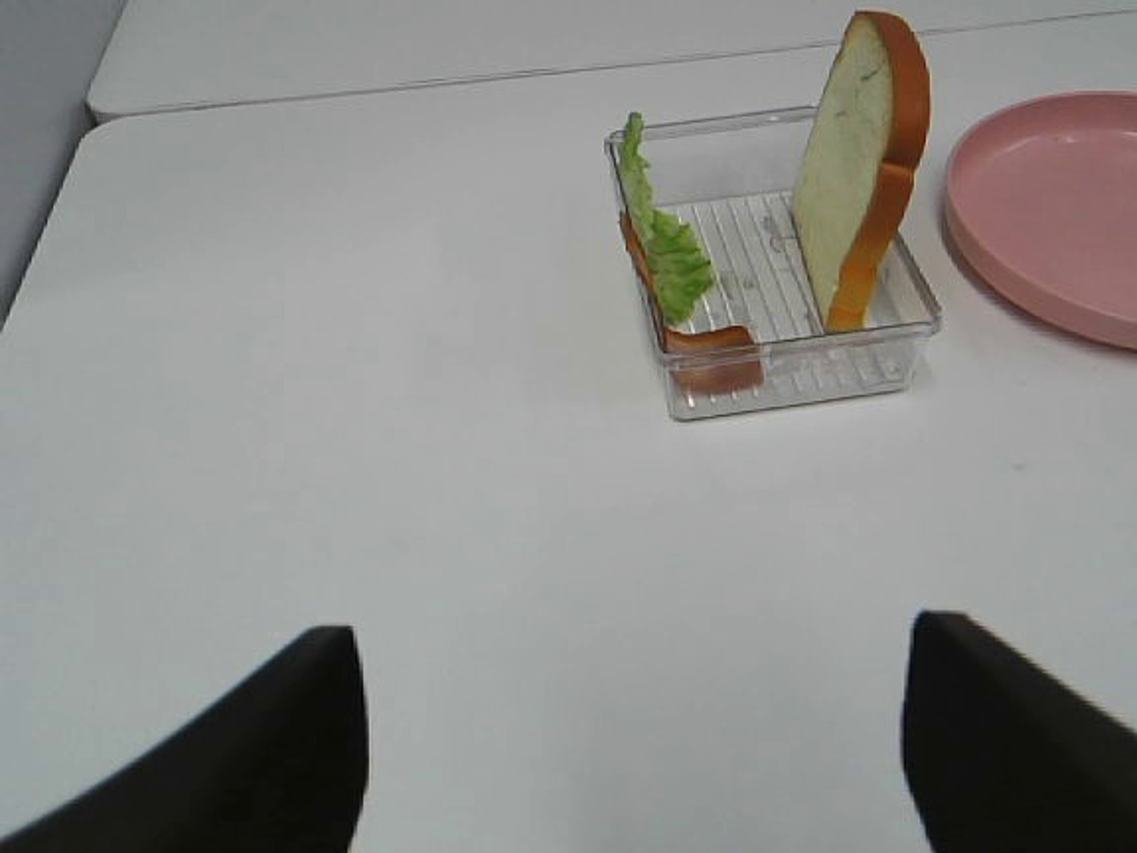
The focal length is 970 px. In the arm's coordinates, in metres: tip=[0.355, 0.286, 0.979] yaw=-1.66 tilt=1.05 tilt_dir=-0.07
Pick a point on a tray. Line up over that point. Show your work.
Tray: at (792, 378)
Where the gripper would land: below the image
Gap right in the image ≈ 0.076 m
Gap up in the image ≈ 0.259 m
Image right, in the arm's axes = (cos(yaw), sin(yaw)) = (cos(-1.66), sin(-1.66)) = (-0.089, -0.996)
Image up, in the arm's axes = (-sin(yaw), cos(yaw)) = (0.996, -0.089)
Move = gap right × image right + gap up × image up = 0.076 × (-0.089, -0.996) + 0.259 × (0.996, -0.089) = (0.251, -0.099) m
New position = tip + move = (0.355, 0.286) + (0.251, -0.099) = (0.606, 0.187) m
Distance to move = √(0.251² + (-0.099)²) = 0.270 m
Lined up already (within 0.02 m)? 0.270 ≥ 0.02, so no
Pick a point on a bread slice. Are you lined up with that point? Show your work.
Bread slice: at (855, 180)
Where the gripper would land: below the image
Gap right in the image ≈ 0.107 m
Gap up in the image ≈ 0.335 m
Image right, in the arm's axes = (cos(yaw), sin(yaw)) = (cos(-1.66), sin(-1.66)) = (-0.089, -0.996)
Image up, in the arm's axes = (-sin(yaw), cos(yaw)) = (0.996, -0.089)
Move = gap right × image right + gap up × image up = 0.107 × (-0.089, -0.996) + 0.335 × (0.996, -0.089) = (0.324, -0.136) m
New position = tip + move = (0.355, 0.286) + (0.324, -0.136) = (0.679, 0.150) m
Distance to move = √(0.324² + (-0.136)²) = 0.351 m
Lined up (within 0.02 m)? 0.351 ≥ 0.02, so no
